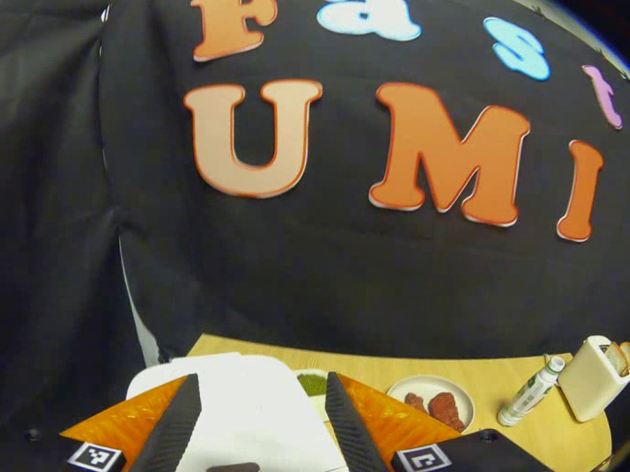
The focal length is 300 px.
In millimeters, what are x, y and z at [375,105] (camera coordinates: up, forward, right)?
(301, 540, 134)

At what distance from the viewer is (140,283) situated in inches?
31.70

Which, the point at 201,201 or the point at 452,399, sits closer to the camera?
the point at 452,399

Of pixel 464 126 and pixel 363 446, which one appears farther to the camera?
pixel 464 126

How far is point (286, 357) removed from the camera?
627 millimetres

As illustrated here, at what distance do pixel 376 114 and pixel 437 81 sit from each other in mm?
166

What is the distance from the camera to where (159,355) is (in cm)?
93.1

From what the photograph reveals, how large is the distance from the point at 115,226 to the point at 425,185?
0.844 metres

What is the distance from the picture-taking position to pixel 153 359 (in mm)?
911

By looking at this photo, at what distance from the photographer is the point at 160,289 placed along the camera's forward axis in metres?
0.811

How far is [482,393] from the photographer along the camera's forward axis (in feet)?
1.636

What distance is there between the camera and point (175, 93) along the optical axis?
0.629 meters

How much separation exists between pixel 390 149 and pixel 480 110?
232 millimetres

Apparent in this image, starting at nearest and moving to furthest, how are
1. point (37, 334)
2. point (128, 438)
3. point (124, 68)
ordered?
point (128, 438) → point (37, 334) → point (124, 68)

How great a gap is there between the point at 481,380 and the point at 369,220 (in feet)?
1.702

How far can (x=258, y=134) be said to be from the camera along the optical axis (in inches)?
24.36

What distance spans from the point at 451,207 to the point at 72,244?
2.973 feet

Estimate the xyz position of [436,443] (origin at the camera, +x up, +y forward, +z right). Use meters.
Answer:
(-0.080, 0.073, 0.049)

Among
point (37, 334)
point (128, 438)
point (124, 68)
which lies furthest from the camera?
point (124, 68)

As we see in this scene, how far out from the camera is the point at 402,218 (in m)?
0.607

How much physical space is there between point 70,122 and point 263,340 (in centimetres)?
89.9

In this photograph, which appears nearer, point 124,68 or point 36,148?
point 36,148

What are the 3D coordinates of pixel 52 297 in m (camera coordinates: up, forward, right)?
(-0.153, 0.478, -0.621)
